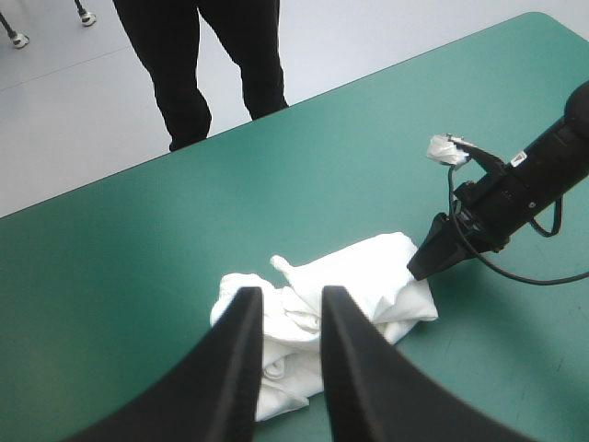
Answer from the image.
dist pixel x=563, y=250 to pixel x=297, y=342 (cm)?

35 centimetres.

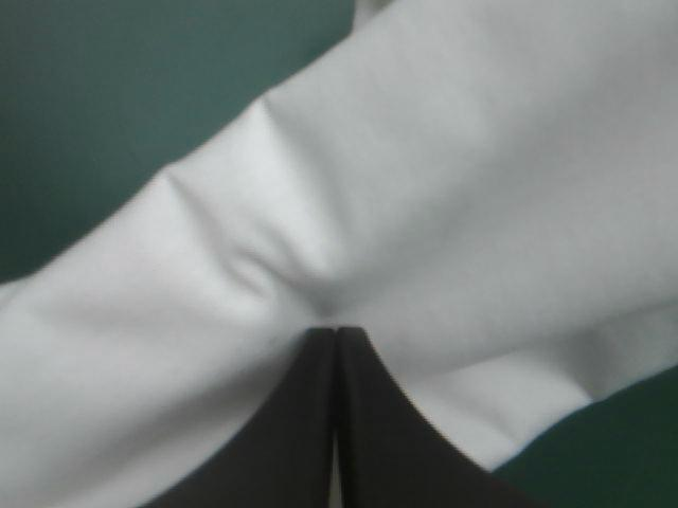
dist pixel x=541, y=445 to pixel x=423, y=238 (cm)?

7 centimetres.

